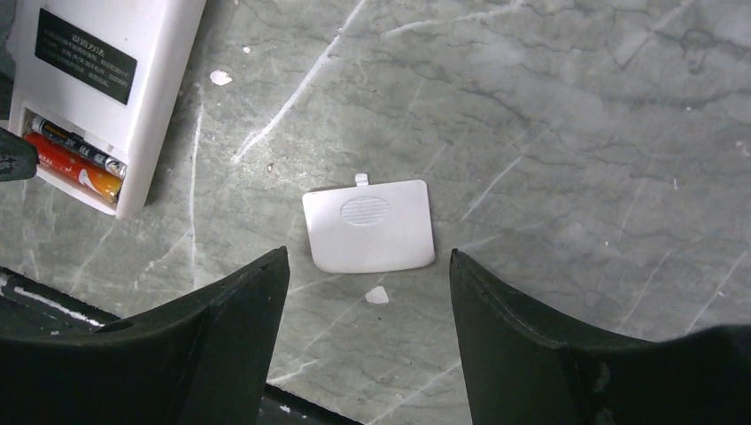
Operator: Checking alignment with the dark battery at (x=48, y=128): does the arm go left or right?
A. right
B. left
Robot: B
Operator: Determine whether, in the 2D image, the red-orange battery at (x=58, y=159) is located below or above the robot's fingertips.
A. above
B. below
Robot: A
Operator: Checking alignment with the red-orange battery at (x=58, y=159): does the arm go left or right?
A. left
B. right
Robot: A
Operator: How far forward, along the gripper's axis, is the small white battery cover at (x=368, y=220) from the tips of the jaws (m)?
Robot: 0.014 m
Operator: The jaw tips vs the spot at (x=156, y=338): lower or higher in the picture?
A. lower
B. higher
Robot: B
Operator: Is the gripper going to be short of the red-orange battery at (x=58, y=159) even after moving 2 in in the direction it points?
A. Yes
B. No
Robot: B
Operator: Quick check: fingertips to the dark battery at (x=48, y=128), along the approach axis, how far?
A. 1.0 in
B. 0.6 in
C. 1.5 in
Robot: C
